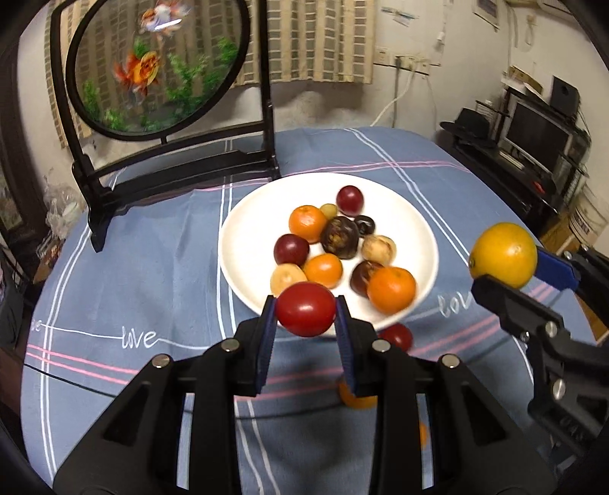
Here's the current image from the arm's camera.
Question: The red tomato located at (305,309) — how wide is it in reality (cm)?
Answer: 2.9 cm wide.

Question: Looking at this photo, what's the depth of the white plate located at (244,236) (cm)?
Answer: Depth: 28.0 cm.

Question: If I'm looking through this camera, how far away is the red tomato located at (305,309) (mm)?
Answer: I'd say 102 mm.

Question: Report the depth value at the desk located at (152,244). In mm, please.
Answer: Roughly 285 mm.

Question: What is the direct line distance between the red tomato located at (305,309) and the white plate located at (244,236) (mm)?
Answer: Somewhere around 196 mm.

